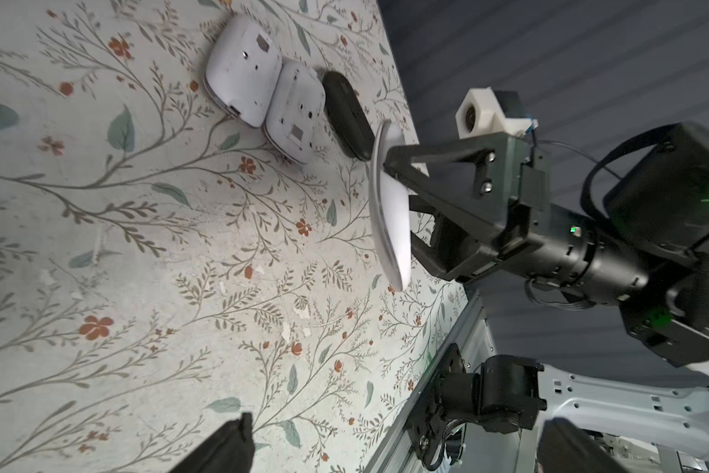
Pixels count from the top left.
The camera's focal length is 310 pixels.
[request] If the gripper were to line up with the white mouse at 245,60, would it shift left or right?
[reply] Left.
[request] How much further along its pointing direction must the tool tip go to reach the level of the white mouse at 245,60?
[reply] About 251mm.
